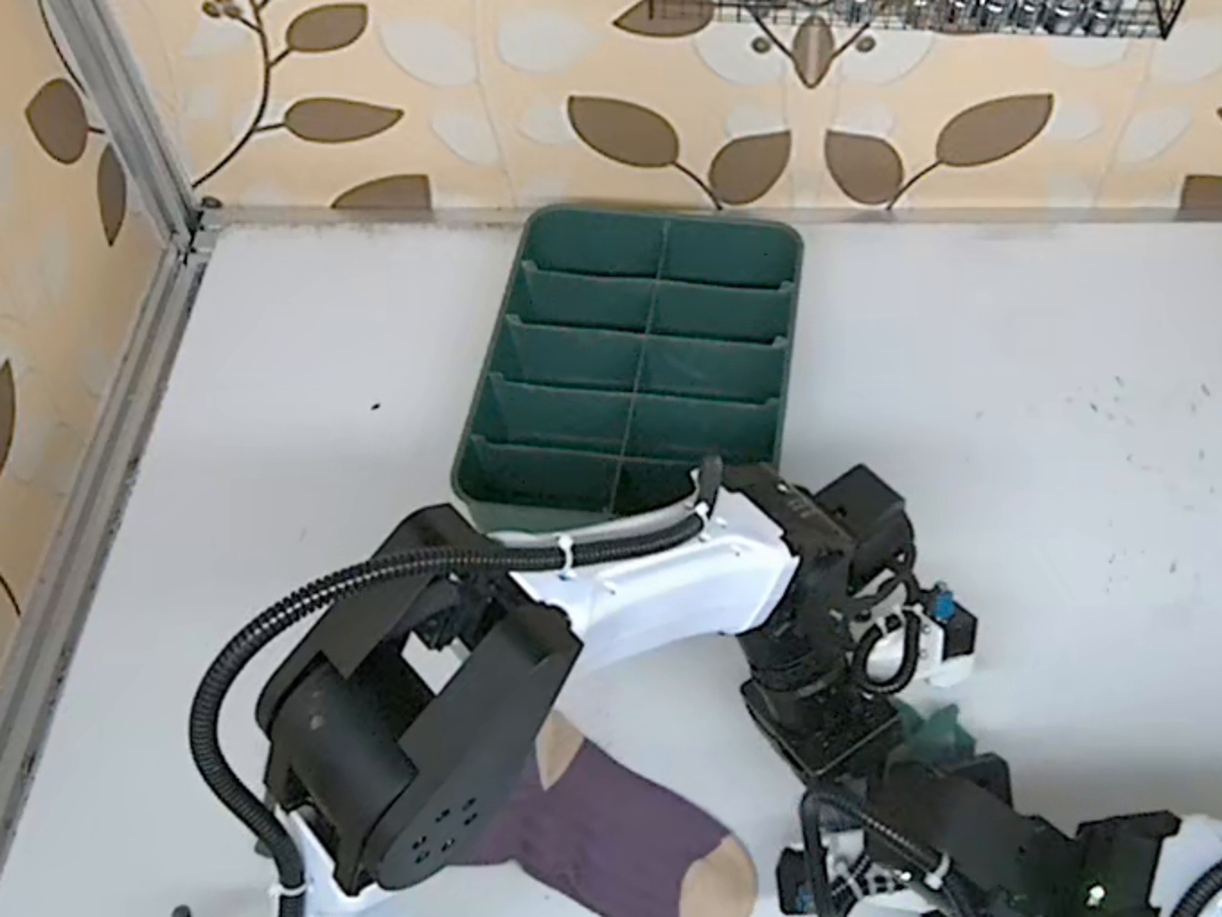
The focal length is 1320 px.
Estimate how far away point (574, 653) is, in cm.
51.6
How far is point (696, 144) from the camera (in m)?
1.203
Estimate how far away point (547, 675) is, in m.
0.499
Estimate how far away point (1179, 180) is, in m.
1.235
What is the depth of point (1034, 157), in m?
1.207
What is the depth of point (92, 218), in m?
1.152
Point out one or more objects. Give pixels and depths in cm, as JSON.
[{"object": "purple sock beige toe", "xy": [622, 840], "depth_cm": 86.0}]
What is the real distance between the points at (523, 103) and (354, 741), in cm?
74.3
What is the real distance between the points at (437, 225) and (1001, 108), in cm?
52.6
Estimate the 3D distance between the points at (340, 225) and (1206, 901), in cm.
93.8
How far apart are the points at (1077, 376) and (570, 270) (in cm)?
43.4
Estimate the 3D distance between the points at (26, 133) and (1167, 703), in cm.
95.7
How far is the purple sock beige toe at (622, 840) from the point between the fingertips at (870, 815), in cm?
16.2
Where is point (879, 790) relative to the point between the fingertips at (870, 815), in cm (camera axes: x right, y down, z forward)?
0.4, -2.2, -1.6
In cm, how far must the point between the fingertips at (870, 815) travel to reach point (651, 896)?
14.9
